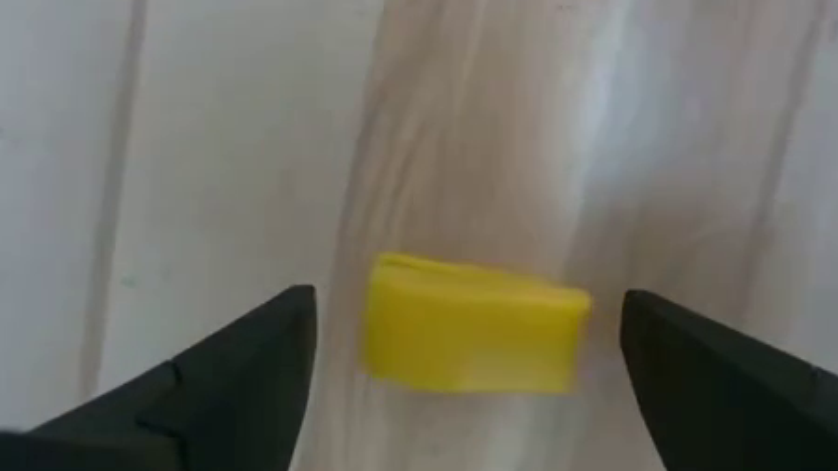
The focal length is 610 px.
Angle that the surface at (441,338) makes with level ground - 8 degrees
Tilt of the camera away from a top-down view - 10 degrees
